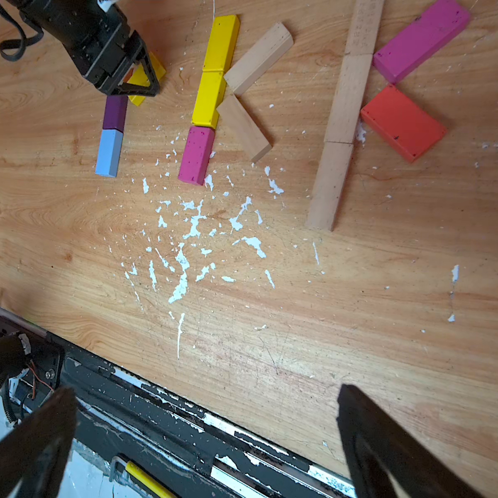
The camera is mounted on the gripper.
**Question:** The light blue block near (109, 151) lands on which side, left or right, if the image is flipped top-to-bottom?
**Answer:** left

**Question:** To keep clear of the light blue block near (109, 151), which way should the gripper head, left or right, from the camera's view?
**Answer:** right

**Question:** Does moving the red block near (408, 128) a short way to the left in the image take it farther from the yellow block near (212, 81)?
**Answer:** no

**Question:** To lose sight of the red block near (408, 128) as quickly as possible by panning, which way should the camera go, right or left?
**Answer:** left

